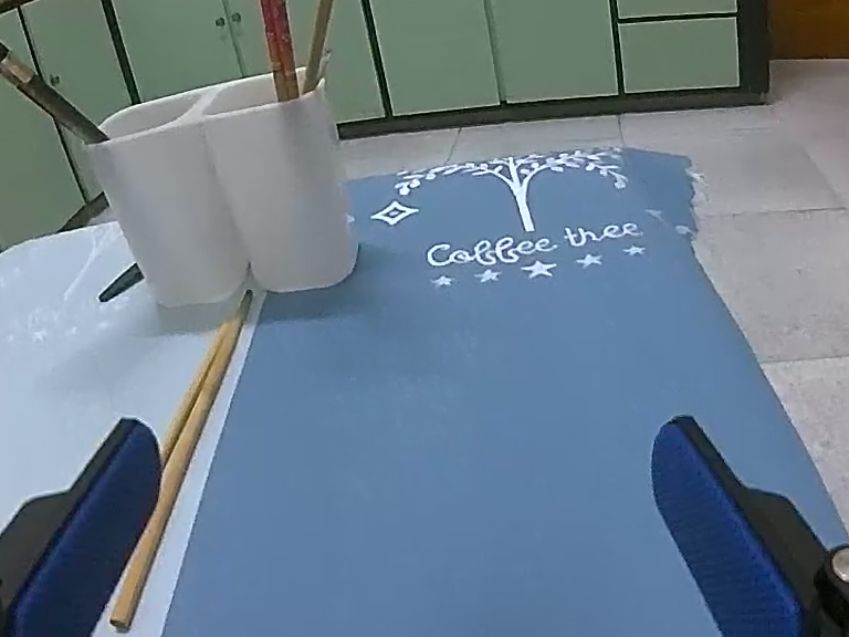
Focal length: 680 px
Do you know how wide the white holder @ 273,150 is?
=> ~2.8 inches
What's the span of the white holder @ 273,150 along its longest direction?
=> ~5.4 inches
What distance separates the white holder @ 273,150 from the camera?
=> ~14.6 inches
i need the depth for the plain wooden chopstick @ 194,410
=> ~12.9 inches
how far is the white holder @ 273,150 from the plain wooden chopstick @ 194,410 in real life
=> ~5.8 inches
